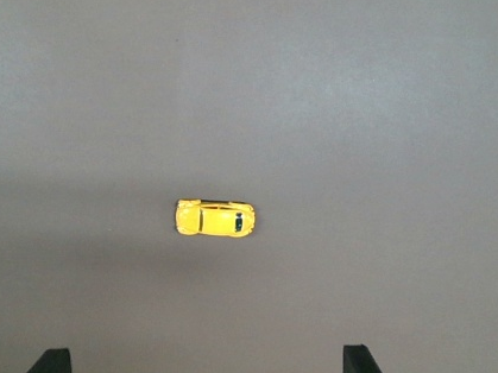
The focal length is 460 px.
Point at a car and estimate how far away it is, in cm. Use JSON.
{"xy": [197, 216], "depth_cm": 59.6}
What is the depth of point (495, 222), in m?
0.619
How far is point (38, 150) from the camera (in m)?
0.641
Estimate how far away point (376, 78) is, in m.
0.606
